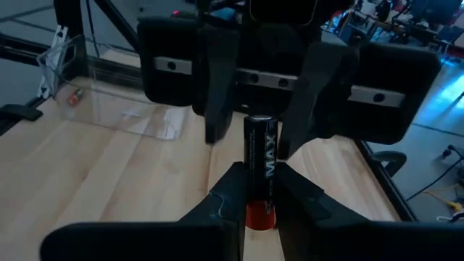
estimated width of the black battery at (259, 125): 0.5 inches.
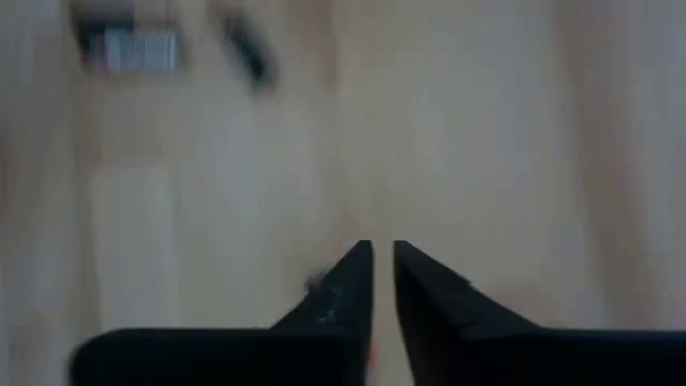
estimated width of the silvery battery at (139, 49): 0.7 inches.
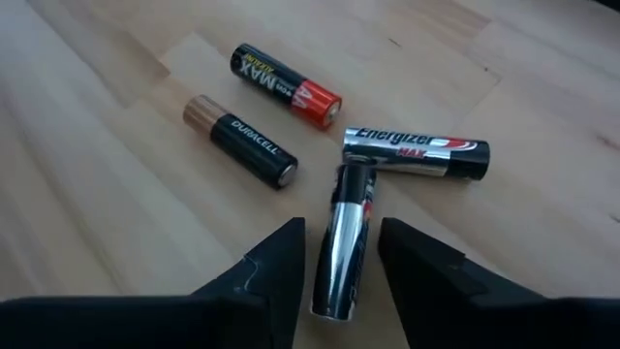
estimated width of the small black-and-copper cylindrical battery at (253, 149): 0.5 inches.
